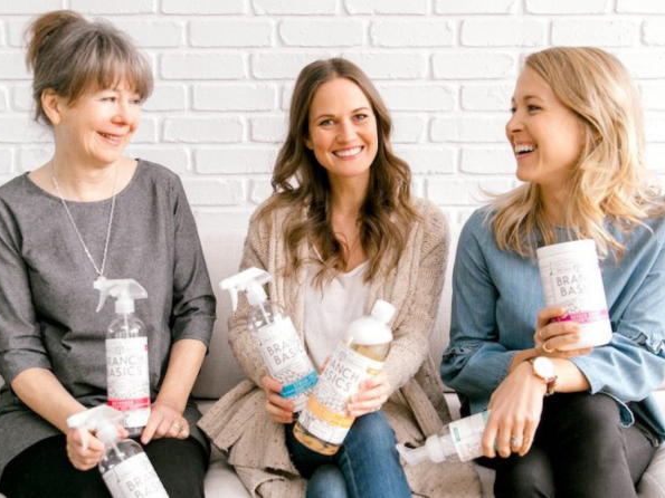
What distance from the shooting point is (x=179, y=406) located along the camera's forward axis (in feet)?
5.25

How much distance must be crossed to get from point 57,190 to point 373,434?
81 cm

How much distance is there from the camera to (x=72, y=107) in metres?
1.57

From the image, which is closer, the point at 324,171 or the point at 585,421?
the point at 585,421

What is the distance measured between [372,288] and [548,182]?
0.41 meters

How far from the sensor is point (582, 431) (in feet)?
4.43

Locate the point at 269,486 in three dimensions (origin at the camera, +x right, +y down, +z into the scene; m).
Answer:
(-0.12, 0.44, 1.52)

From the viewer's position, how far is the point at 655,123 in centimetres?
230

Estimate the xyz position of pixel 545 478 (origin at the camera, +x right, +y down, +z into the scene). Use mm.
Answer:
(352, 379, 1353)

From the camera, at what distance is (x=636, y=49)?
226cm

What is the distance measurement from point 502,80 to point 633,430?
1.09 meters

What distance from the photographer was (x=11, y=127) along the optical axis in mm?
2264

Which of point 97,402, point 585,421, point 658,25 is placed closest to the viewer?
point 585,421

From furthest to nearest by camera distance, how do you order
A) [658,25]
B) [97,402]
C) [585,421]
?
[658,25]
[97,402]
[585,421]

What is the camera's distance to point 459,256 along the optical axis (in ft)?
5.55

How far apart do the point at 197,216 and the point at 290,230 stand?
0.64m

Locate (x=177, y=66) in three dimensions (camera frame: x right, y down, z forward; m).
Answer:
(-0.43, -0.50, 2.24)

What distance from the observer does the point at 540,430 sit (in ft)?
4.78

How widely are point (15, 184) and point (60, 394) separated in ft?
1.47

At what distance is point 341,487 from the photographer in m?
1.43

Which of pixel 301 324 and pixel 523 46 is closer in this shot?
pixel 301 324

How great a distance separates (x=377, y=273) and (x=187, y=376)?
0.44 meters

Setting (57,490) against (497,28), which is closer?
(57,490)
